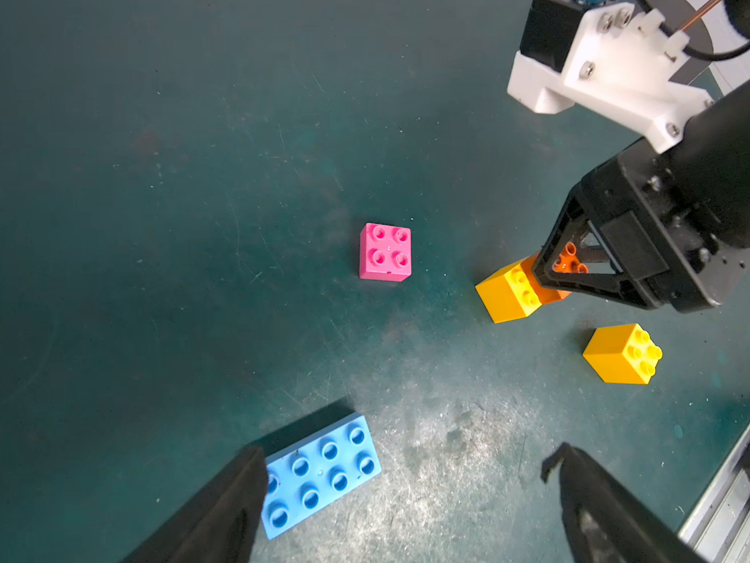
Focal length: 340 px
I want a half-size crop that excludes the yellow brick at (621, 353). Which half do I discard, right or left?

right

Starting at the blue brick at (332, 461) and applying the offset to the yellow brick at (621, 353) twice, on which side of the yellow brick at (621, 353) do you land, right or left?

right

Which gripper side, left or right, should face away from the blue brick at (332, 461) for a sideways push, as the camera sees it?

right

